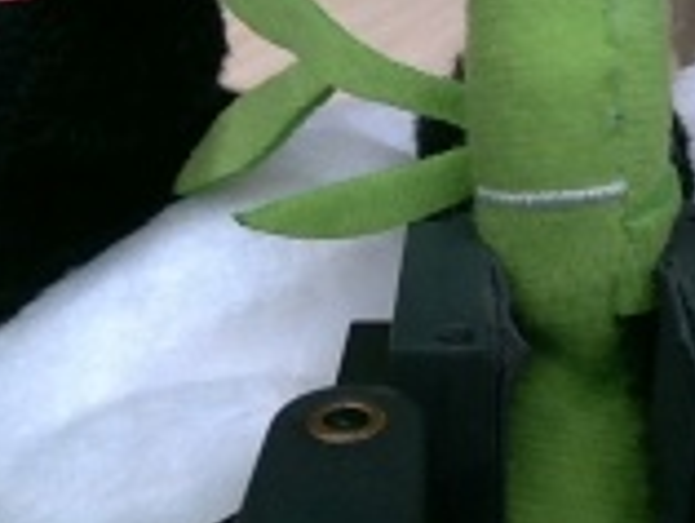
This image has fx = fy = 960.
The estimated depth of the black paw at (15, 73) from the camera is 4in.
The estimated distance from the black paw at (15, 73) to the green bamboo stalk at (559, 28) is 2in.
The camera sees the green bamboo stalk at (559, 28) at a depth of 3in.
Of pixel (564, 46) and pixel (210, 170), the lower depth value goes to pixel (564, 46).
